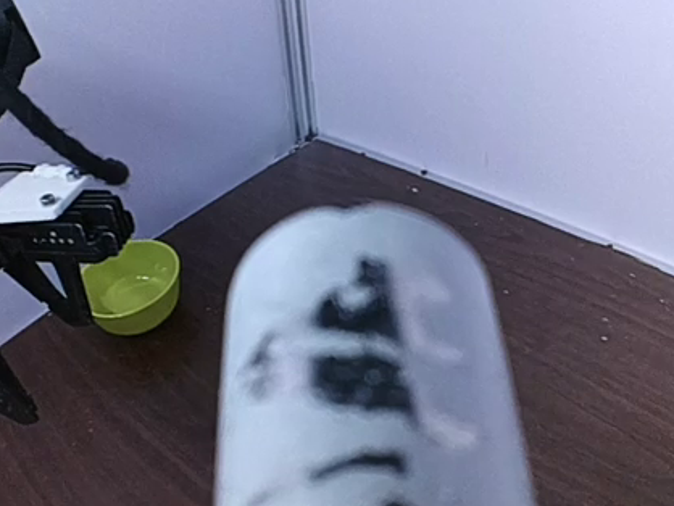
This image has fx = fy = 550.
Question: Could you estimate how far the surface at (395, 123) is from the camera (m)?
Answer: I'd say 0.728 meters.

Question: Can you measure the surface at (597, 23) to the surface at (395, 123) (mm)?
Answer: They're about 317 millimeters apart.

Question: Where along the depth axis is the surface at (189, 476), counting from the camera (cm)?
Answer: Somewhere near 40.4 centimeters.

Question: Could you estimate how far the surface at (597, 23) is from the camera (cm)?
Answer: It's about 47.3 centimeters away.

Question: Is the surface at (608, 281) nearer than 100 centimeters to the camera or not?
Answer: yes

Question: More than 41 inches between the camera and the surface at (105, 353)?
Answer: no

